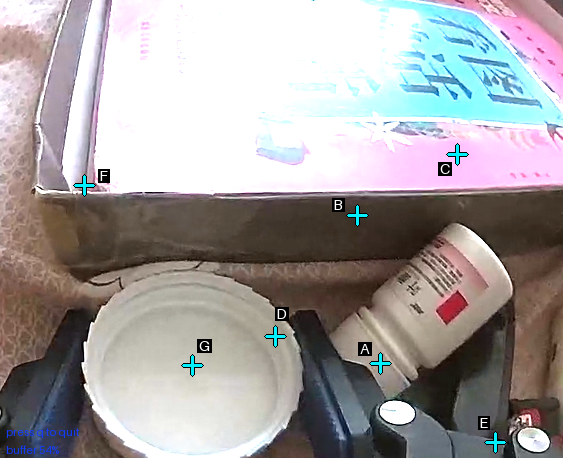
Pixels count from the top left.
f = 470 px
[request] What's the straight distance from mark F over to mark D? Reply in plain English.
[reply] I'd say 2.7 inches.
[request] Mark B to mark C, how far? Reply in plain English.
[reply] The distance is about 3.2 inches.
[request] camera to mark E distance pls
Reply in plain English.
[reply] Depth: 3.1 inches.
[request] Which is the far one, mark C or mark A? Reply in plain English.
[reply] Mark C lies farther out.
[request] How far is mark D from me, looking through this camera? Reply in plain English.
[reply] I'd say 4.2 inches.
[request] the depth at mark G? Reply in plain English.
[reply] Estimated at 4.0 inches.
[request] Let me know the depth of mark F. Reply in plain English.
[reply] Its depth is about 5.0 inches.
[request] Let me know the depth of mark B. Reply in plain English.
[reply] The camera is 4.5 inches from mark B.
